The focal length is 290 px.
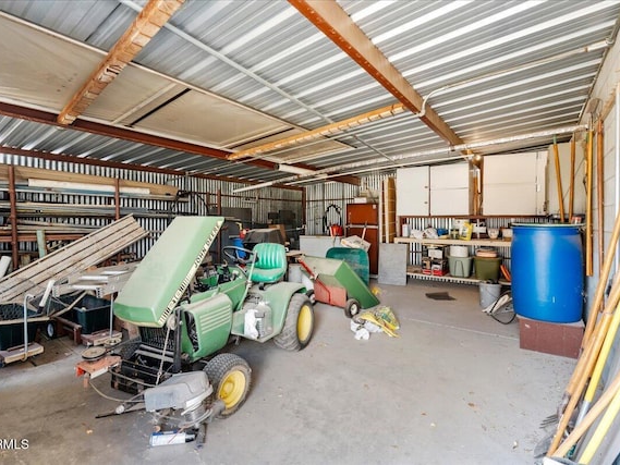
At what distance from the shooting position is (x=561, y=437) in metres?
1.74

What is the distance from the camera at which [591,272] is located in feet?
10.2

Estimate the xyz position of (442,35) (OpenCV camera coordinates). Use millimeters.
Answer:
(1024, -1527, 2302)

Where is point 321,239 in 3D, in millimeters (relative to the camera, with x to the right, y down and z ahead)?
(291, 169, 7471)

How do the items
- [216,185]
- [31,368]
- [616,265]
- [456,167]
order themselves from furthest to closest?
[216,185], [456,167], [31,368], [616,265]

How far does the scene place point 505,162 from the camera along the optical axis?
19.1ft

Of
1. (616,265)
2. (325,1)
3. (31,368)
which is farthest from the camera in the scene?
(31,368)

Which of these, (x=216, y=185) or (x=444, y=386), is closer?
(x=444, y=386)

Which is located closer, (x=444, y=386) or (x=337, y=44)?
(x=337, y=44)

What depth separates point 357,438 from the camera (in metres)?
2.03

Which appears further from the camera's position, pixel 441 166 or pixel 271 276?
pixel 441 166

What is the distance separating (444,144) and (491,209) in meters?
1.74

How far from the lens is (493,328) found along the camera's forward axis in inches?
162

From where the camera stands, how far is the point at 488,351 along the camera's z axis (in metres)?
3.40

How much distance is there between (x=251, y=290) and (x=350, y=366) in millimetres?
1316

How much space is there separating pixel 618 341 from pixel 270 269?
2979 millimetres

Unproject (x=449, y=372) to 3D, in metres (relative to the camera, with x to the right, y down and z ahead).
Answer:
(1.36, 1.38, 2.92)

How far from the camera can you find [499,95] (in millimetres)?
3430

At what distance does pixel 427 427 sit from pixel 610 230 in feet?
7.18

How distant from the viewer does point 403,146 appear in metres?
5.51

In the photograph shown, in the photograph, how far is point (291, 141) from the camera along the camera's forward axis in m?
4.47

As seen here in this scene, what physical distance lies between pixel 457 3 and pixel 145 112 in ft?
10.7

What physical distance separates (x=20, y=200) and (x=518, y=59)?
7.44 meters
